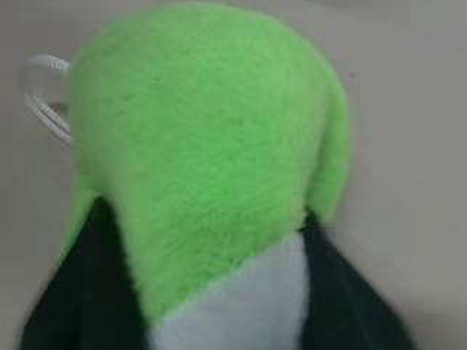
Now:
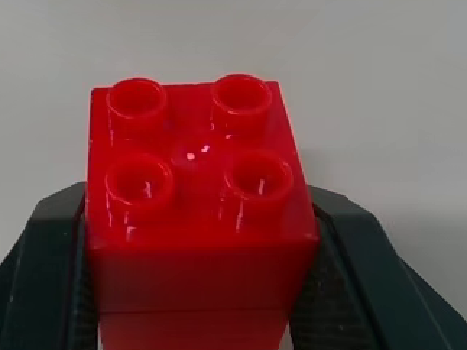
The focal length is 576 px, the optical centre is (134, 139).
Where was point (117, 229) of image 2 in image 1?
moved
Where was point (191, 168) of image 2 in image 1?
moved
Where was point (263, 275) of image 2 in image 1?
on the gripper
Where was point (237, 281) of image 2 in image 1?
on the gripper
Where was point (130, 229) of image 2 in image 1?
moved
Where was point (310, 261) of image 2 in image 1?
on the gripper
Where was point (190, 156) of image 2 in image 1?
moved
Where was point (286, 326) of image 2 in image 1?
on the gripper
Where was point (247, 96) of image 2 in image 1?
moved
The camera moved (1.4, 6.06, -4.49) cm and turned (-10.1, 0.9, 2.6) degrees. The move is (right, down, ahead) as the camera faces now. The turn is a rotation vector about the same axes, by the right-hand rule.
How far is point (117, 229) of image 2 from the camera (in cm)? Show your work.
In image 1: it moved, so can't triangulate
Estimated depth ≈ 7.4 cm
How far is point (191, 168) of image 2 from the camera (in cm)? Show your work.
In image 1: it moved, so can't triangulate
Estimated depth ≈ 7.9 cm
